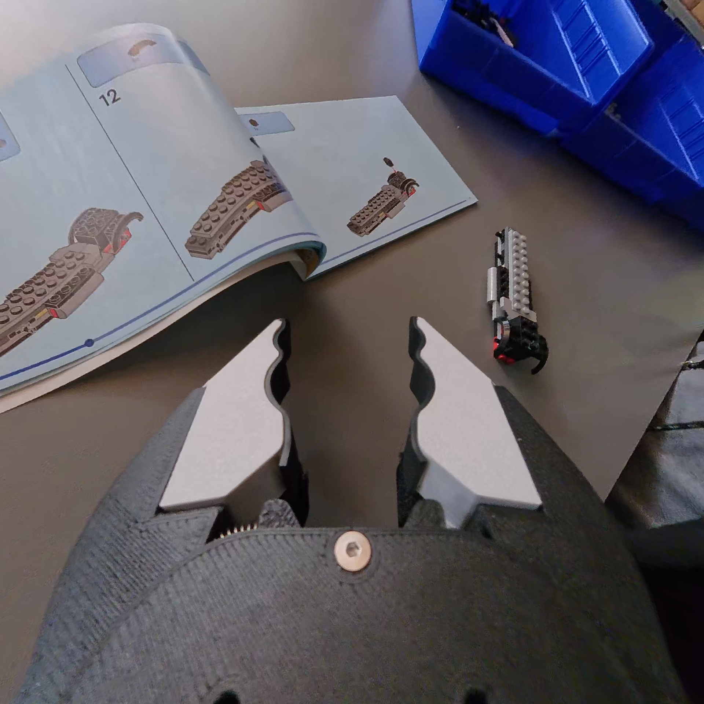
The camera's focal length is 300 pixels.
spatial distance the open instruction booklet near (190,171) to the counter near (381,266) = 116 mm
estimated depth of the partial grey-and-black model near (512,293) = 217 mm
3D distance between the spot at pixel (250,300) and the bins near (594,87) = 452 mm
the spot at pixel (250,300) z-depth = 156 mm
